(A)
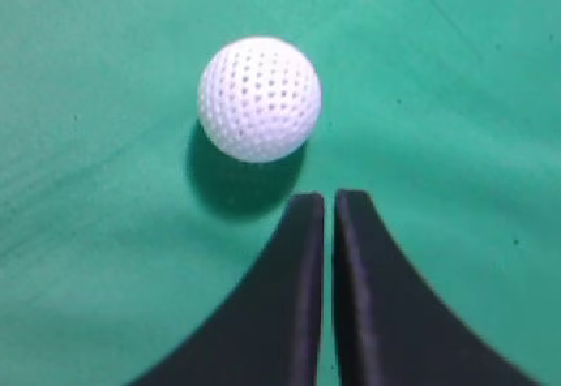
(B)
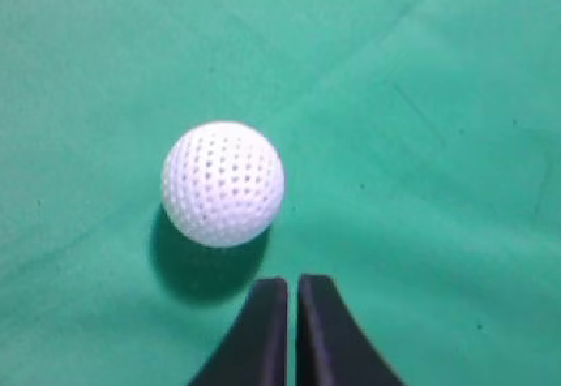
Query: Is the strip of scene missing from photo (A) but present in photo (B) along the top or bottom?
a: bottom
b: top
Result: b: top
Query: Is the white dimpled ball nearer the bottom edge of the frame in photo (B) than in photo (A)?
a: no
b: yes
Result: b: yes
